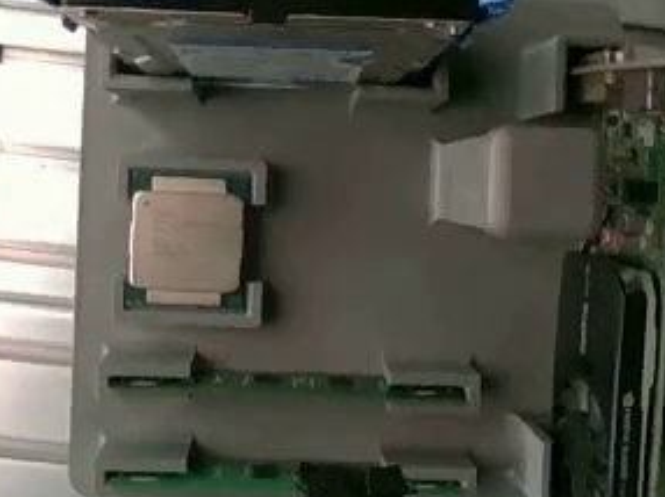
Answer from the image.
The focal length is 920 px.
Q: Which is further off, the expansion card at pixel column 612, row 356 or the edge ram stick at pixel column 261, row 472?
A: the edge ram stick
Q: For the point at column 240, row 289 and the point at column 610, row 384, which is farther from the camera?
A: the point at column 240, row 289
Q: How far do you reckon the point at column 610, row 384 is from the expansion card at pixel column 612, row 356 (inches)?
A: 0.4 in
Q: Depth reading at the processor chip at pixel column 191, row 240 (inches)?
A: 13.9 in
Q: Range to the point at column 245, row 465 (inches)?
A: 14.6 in
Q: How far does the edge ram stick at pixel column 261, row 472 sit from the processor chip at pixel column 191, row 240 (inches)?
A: 3.7 in
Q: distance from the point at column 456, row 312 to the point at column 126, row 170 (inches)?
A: 5.6 in
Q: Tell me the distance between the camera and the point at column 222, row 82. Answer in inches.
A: 13.7 in
